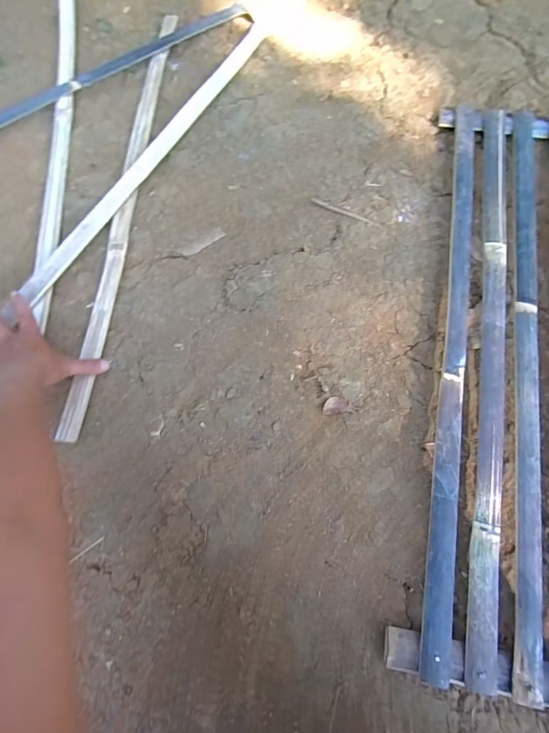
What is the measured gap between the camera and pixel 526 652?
0.429m

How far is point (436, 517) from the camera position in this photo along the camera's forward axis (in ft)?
1.561

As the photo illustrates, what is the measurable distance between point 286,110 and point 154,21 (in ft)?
1.301

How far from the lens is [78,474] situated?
1.728 ft

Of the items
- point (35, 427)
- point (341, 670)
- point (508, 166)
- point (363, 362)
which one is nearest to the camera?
point (35, 427)

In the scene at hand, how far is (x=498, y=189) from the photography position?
0.634 m

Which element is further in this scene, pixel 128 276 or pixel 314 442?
pixel 128 276

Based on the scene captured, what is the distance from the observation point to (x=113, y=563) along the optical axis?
0.493 meters

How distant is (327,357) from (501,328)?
0.254m

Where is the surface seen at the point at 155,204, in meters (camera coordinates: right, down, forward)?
(-0.210, -0.287, 0.672)

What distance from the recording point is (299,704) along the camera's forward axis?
0.441 meters

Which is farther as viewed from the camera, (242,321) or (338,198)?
(338,198)

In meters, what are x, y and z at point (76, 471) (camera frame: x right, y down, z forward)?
(-0.275, 0.146, 0.527)

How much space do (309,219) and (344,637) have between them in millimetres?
619

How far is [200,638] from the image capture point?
1.527 feet

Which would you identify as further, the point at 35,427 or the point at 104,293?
the point at 104,293

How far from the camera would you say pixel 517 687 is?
0.421 m

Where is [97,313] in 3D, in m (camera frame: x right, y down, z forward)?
(-0.274, -0.083, 0.587)

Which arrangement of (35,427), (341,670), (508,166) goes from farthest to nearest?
1. (508,166)
2. (341,670)
3. (35,427)

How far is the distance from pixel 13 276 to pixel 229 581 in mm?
580

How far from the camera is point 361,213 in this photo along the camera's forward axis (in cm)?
66.0

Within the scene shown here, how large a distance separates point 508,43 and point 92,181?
86.4 cm

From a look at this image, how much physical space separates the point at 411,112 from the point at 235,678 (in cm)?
95.3
